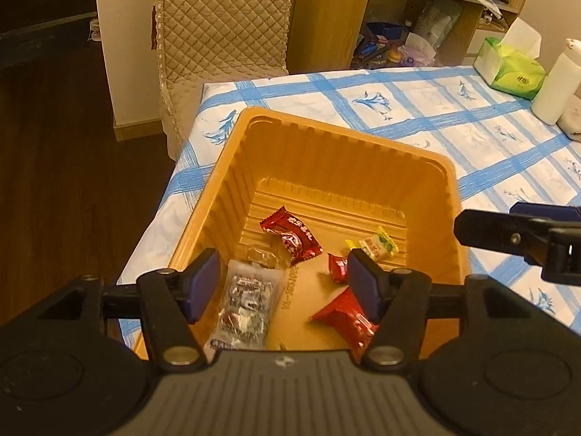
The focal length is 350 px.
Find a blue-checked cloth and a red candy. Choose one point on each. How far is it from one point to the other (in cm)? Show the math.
Blue-checked cloth: at (510, 158), depth: about 45.9 cm
Red candy: at (301, 244), depth: about 29.4 cm
Difference across the image: about 34.4 cm
Depth difference = 45.9 - 29.4 = 16.5 cm
Total distance = sqrt(difference across the image^2 + depth difference^2) = sqrt(34.4^2 + 16.5^2) = 38.2 cm
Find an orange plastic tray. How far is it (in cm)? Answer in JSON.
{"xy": [343, 181], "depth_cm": 34.7}
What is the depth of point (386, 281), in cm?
9.9
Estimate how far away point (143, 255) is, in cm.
28.4
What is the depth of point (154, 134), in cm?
145.2
